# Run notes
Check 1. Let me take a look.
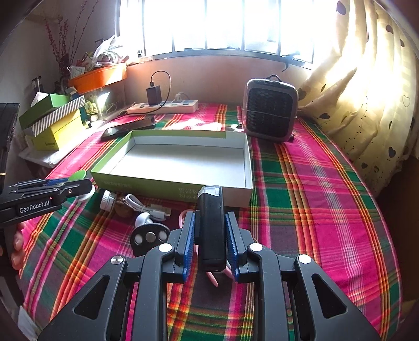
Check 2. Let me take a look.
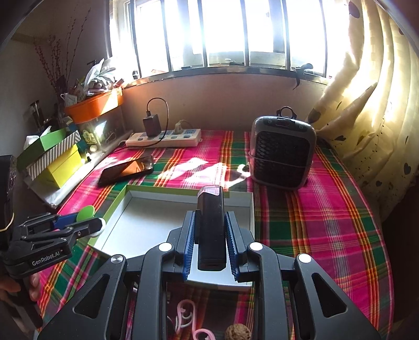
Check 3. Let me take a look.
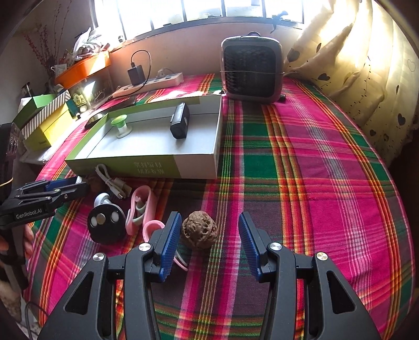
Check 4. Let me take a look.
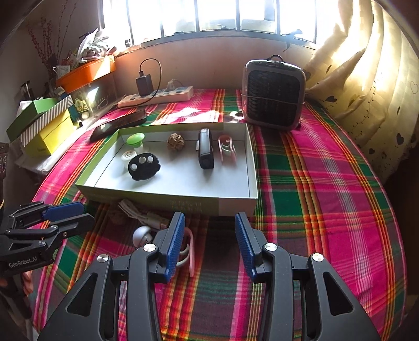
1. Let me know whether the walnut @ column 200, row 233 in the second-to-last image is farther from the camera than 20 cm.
no
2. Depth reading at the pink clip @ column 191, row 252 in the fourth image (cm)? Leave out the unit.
13.4
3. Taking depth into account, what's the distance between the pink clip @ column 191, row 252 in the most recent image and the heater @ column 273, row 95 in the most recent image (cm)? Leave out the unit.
26.7
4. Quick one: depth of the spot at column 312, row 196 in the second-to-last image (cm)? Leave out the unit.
13.9
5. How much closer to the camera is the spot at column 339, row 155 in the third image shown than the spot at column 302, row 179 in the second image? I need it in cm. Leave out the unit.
8.4
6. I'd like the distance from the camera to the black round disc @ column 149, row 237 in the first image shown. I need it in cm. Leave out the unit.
14.4
